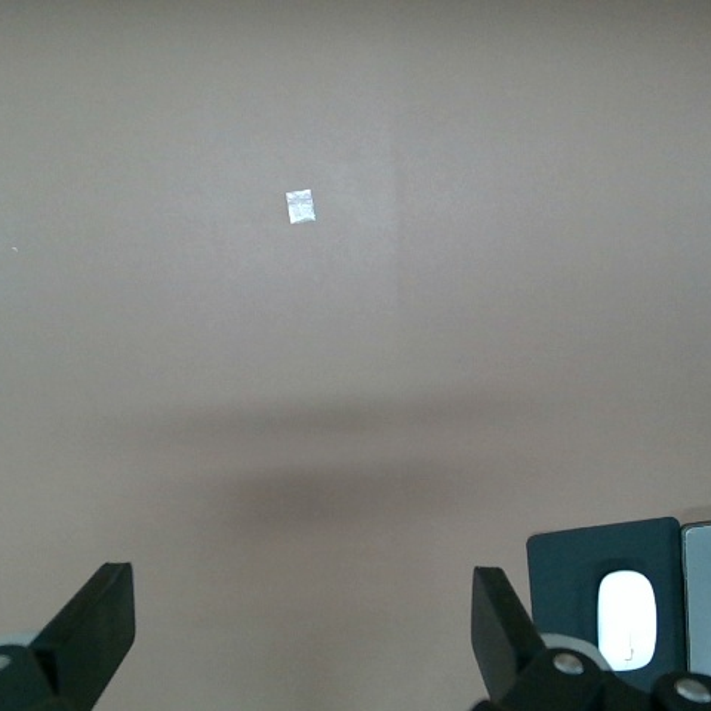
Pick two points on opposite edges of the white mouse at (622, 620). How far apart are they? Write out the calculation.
True size ≈ 5.9 cm
Edges: (597, 620), (655, 620)
Size in the image = 655 − 597 = 58 px
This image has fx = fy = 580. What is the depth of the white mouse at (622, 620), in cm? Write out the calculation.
Depth = focal length × true size ÷ size in the image = 580 × 5.9 ÷ 58 = 59.0 cm
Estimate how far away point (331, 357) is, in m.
0.57
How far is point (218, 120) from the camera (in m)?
0.54
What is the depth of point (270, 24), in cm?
52.6
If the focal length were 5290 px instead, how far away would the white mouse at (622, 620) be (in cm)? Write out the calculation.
Depth = focal length × true size ÷ size in the image = 5290 × 5.9 ÷ 58 = 538.1 cm
